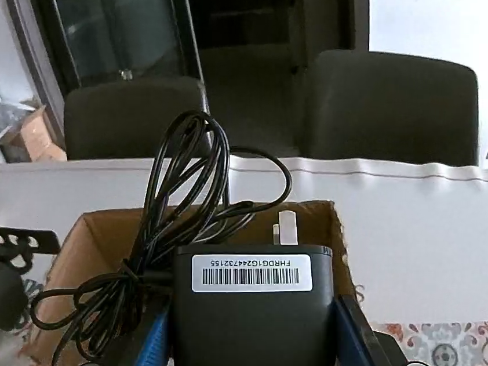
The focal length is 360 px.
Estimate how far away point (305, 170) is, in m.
0.573
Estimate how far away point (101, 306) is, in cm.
11.5
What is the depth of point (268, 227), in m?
0.302
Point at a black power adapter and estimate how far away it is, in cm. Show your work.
Pixel: (251, 310)
Opposite edges: (173, 310), (331, 310)
Size in the image = 331 - 173 = 158 px
Real size ≈ 4.9 cm
Depth = focal length × real size / size in the image = 360 × 4.9 / 158 = 11.2 cm
